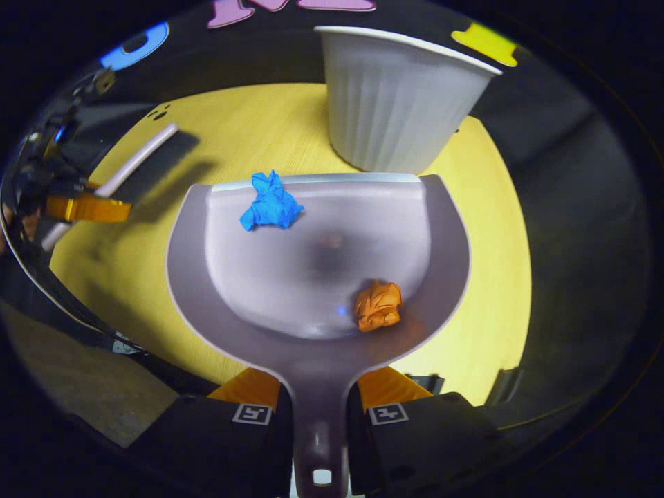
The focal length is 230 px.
| nearer to lens (the orange wad near (379, 305) / the blue paper wad near (270, 204)) | orange wad |
| the surface at (244, 407) observed depth (cm) | 6.0 |
| Euclidean the pale lilac dustpan near (318, 333)–the yellow desktop near (484, 277) (cm) | 24.3 |
| the pale lilac dustpan near (318, 333) distance from lens (cm) | 14.4 |
| the yellow desktop near (484, 277) z-depth (cm) | 24.8 |
| distance between the white ribbed garbage bin near (396, 104) and the orange wad near (379, 305) (cm) | 20.0 |
